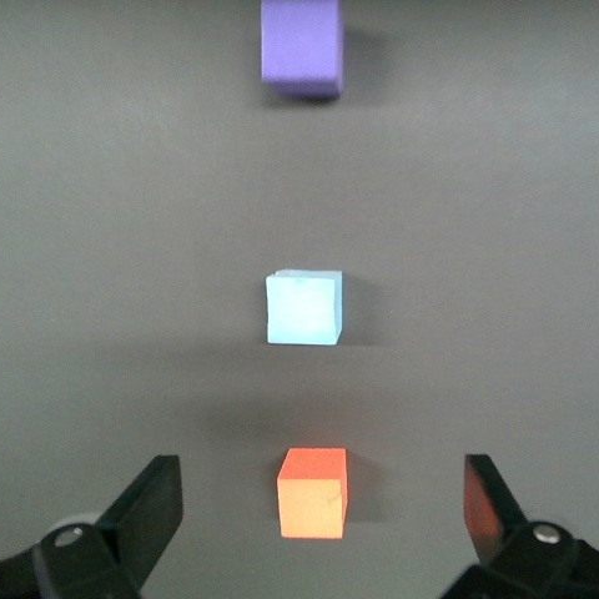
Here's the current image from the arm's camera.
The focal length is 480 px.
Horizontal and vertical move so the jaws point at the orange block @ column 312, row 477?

left by 2 centimeters / down by 14 centimeters

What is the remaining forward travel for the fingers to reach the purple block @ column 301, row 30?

24 centimeters

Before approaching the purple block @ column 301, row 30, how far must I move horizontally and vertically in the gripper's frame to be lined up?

left by 2 centimeters / up by 25 centimeters

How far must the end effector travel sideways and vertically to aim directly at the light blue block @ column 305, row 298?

left by 2 centimeters / up by 3 centimeters

